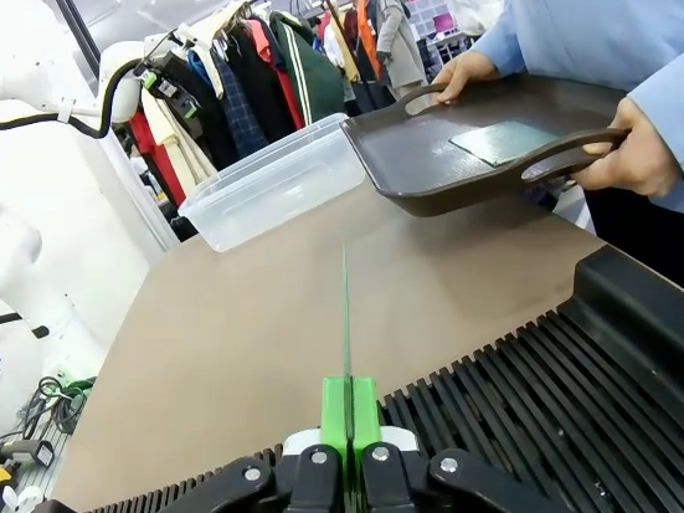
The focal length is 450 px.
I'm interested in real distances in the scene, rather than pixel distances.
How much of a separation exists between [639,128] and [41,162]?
206.4cm

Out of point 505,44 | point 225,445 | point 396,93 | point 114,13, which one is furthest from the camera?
point 114,13

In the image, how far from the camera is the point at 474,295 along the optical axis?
0.356 m

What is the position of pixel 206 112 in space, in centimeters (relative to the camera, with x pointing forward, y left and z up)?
(182.0, 58.6, 63.0)

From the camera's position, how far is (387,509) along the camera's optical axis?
8.1 centimetres

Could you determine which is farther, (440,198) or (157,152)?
(157,152)

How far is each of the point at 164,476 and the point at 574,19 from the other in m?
0.573

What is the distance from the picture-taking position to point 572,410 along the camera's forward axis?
19.8 centimetres

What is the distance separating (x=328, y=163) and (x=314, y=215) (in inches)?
3.37

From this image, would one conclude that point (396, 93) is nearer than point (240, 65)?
No

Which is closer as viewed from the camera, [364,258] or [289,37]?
[364,258]

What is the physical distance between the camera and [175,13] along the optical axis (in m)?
4.801

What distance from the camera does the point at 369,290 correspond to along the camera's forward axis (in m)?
0.439

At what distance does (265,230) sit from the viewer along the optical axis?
29.17 inches

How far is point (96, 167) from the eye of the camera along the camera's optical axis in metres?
1.758

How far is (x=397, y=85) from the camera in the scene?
9.990ft

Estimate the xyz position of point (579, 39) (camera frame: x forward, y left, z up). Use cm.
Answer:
(38.0, -24.4, 22.8)

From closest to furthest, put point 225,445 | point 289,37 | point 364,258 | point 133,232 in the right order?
1. point 225,445
2. point 364,258
3. point 289,37
4. point 133,232

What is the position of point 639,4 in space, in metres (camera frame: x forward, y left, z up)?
(0.280, -0.255, 0.222)

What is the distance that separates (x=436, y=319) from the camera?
0.352 metres

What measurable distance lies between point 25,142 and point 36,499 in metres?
1.632

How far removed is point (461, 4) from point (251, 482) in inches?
95.58

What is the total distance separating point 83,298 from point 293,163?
1.636 metres
